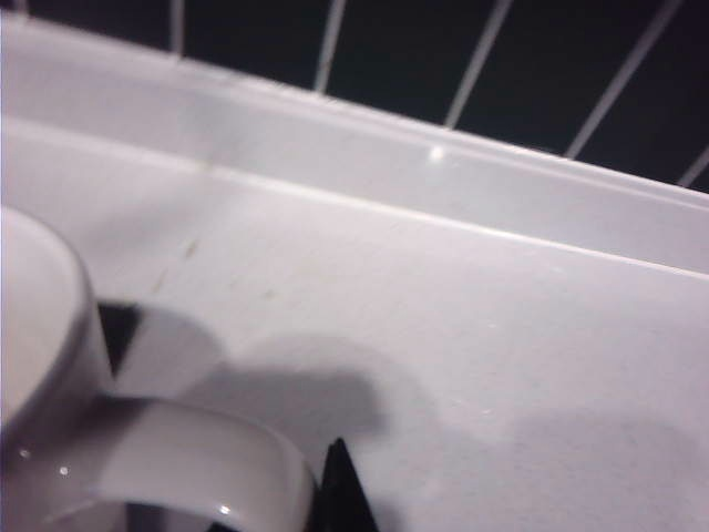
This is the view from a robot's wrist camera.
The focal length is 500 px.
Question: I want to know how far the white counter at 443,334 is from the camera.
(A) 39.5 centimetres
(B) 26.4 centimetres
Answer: (B) 26.4 centimetres

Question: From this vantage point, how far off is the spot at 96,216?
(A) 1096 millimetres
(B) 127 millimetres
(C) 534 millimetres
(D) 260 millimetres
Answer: (D) 260 millimetres

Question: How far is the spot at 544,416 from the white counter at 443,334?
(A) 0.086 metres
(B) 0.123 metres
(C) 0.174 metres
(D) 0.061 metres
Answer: (D) 0.061 metres

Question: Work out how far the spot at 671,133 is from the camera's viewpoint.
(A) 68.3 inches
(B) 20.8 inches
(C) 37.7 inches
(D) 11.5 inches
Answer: (D) 11.5 inches

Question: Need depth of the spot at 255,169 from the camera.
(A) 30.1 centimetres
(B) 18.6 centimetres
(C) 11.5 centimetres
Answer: (A) 30.1 centimetres

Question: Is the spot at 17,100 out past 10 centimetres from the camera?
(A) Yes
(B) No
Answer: (A) Yes

